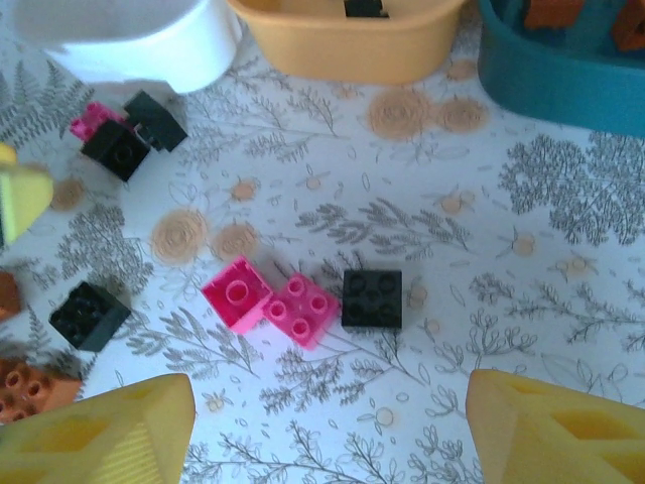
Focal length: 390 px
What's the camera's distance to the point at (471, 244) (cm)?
23.2cm
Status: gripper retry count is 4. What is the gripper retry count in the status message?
The gripper retry count is 4.
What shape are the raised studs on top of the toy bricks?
The studs on the bricks are round.
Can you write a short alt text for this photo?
Toy building bricks scattered on a plant-patterned surface, with containers at the top and yellow gripper fingers at the bottom.
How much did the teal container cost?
I can't tell what the teal container cost from a photo.
